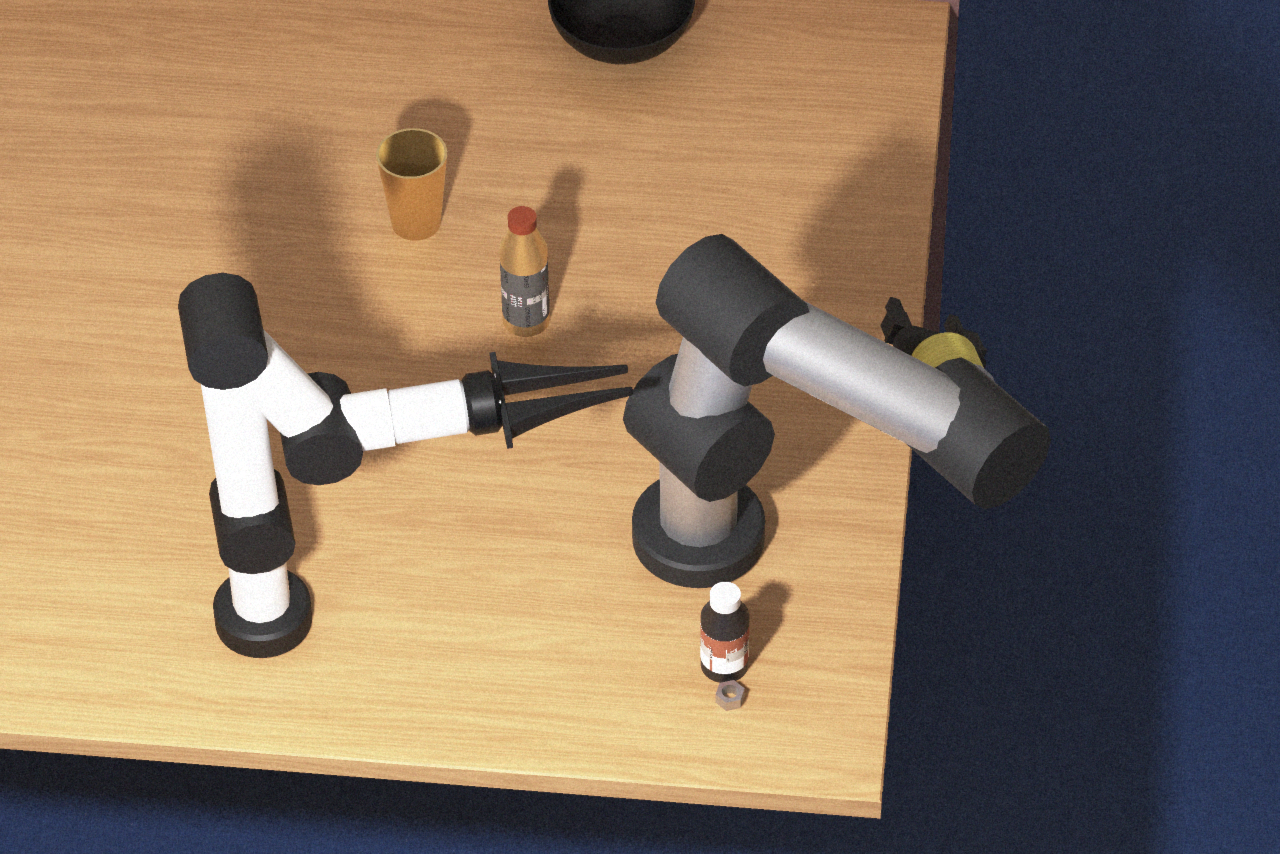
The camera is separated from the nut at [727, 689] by fourteen feet.
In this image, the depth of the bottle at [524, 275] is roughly fifteen feet.
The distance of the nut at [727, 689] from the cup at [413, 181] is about two feet.
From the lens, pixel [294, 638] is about fifteen feet away.
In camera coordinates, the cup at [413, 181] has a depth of sixteen feet.
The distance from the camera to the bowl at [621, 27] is seventeen feet.
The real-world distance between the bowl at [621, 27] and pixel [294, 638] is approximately three feet.
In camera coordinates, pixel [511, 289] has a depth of fifteen feet.
